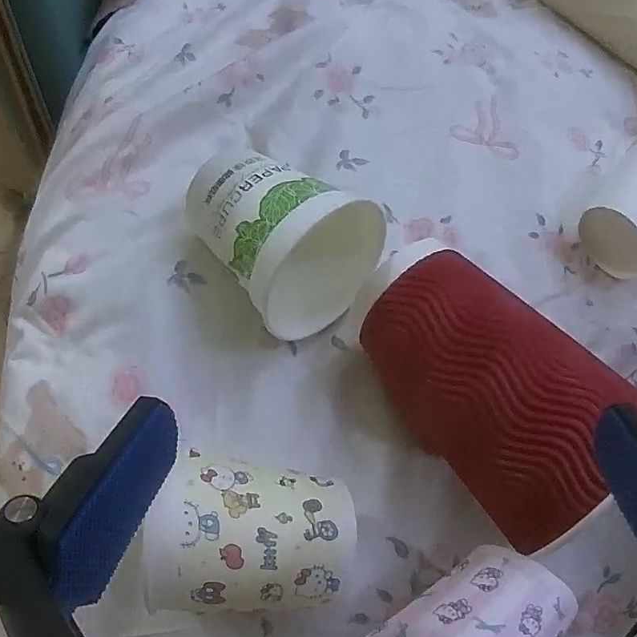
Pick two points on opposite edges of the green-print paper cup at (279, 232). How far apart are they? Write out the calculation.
Real span ~ 6.1 cm
Opposite edges: (250, 301), (305, 174)
Apparent span = sqrt((305 - 250)**2 + (301 - 174)**2) = 138 px
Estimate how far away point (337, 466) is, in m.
0.205
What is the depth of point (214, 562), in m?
0.127
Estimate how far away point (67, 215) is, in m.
0.232
